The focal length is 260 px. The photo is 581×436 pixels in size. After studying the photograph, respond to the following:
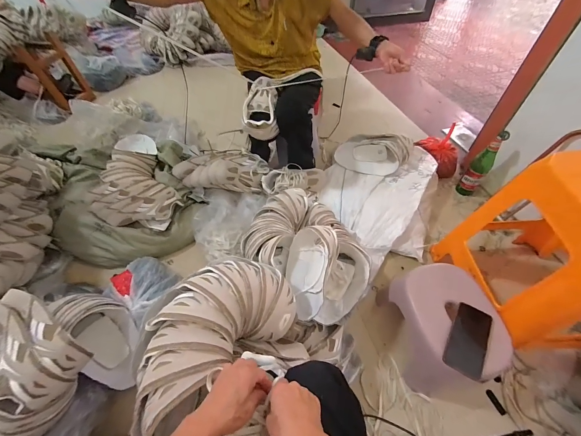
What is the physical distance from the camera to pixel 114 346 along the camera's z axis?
803mm

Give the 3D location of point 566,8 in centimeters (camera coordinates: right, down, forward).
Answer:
(82.4, -62.4, 78.2)

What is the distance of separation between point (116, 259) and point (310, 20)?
3.738 feet

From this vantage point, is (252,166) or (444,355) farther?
(252,166)

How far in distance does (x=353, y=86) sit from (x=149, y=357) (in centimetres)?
157.8

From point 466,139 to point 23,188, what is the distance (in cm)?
191.7

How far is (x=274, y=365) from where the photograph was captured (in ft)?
1.61

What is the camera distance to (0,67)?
5.301ft

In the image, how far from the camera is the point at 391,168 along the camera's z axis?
1084 millimetres

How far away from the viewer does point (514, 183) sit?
25.35 inches

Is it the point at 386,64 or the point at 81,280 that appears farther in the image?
the point at 81,280

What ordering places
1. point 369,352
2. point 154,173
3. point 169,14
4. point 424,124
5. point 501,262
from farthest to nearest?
point 169,14
point 424,124
point 154,173
point 501,262
point 369,352

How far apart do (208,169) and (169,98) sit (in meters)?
0.99

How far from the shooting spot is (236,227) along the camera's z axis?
3.381 feet

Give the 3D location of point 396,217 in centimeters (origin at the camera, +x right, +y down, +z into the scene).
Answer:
(39.5, -0.1, 97.4)

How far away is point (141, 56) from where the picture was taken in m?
2.17

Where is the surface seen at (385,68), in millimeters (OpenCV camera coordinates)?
(298, -471, 825)

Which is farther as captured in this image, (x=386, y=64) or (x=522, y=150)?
(x=522, y=150)

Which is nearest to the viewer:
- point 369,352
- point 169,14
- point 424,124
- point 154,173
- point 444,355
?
point 444,355

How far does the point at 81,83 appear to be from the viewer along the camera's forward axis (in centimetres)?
186.3

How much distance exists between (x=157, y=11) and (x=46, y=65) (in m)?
0.95

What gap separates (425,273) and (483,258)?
43.5 centimetres

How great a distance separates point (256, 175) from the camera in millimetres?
1110
